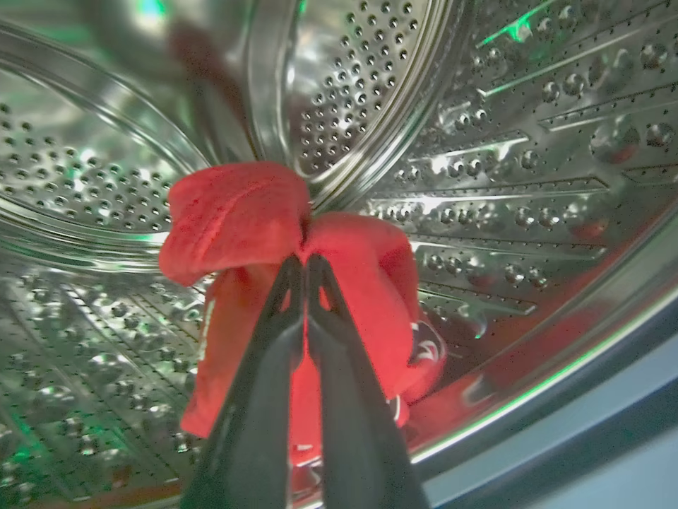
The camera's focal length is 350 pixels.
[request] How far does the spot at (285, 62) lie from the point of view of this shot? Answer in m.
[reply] Roughly 0.33 metres
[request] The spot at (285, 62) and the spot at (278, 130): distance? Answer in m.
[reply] Roughly 0.06 metres
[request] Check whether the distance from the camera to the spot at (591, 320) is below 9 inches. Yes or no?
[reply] Yes
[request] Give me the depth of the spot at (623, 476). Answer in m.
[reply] Roughly 0.14 metres
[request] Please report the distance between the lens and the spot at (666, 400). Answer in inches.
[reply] Roughly 5 inches
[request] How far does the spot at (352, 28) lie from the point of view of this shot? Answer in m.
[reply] Roughly 0.32 metres
